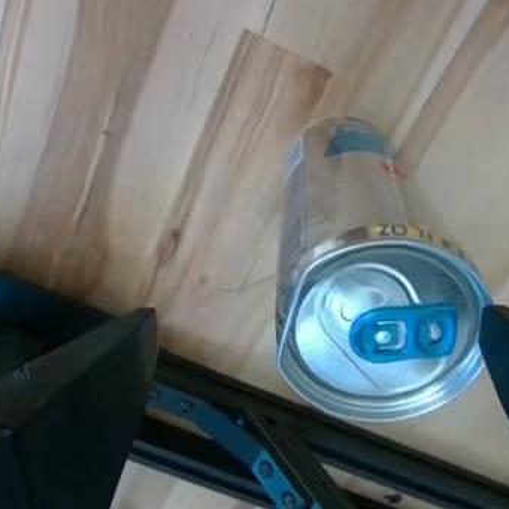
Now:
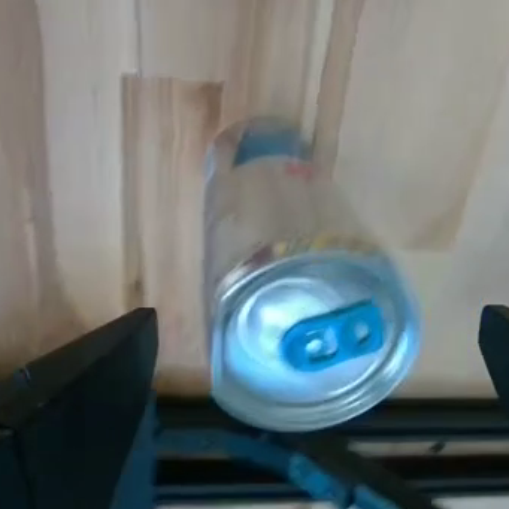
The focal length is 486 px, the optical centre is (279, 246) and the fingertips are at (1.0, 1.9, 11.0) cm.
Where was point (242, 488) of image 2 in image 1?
[198, 466]
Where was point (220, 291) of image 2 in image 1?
[306, 259]
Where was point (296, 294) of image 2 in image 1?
[380, 280]
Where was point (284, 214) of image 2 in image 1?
[380, 203]
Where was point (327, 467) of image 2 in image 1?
[290, 476]
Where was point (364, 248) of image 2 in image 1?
[455, 251]
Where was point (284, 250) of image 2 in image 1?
[379, 233]
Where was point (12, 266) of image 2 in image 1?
[70, 171]
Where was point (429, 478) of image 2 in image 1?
out of view
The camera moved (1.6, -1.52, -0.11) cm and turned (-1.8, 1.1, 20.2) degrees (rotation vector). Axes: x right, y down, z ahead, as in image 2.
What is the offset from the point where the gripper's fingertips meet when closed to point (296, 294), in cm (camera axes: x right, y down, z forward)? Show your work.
In image 1: (380, 280)
Lens distortion: small
Corrected for the turn = (380, 280) rotated by (1.8, -1.1, -20.2) degrees = (373, 230)
Shift in x = 373 − 296 = 77 px
Pixels from centre = 373 − 279 = 94 px
Depth = (focal length × move right − pixels from centre × move ahead) / shift = (486 × 1.6 − 94 × (-0.11)) / 77 = (777.6 − (-10.34)) / 77 = 787.94 / 77 = 10.2 cm
Right of the camera = (x − centre x) × depth / focal length = (296 − 279) × 10.2 / 486 = 0.4 cm
Down from the camera = (y − centre y) × depth / focal length = (294 − 246) × 10.2 / 486 = 1.0 cm
From the fingertips = (right, down, depth) − fingertips = (0.4, 1.0, 10.2) − (1.0, 1.9, 11.0) = (-0.6, -0.9, -0.8) cm
Between the fingers? maybe
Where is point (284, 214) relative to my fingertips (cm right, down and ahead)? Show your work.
In image 1: (380, 203)
Lens distortion: small
Corrected for the turn = (380, 203) rotated by (1.8, -1.1, -20.2) degrees = (347, 157)
Shift in x = 347 − 284 = 63 px
Pixels from centre = 347 − 279 = 68 px
Depth = (focal length × move right − pixels from centre × move ahead) / shift = (486 × 1.6 − 68 × (-0.11)) / 63 = (777.6 − (-7.48)) / 63 = 785.08 / 63 = 12.5 cm
Right of the camera = (x − centre x) × depth / focal length = (284 − 279) × 12.5 / 486 = 0.1 cm
Down from the camera = (y − centre y) × depth / focal length = (214 − 246) × 12.5 / 486 = -0.8 cm
From the fingertips = (right, down, depth) − fingertips = (0.1, -0.8, 12.5) − (1.0, 1.9, 11.0) = (-0.9, -2.7, 1.5) cm
Between the fingers? no
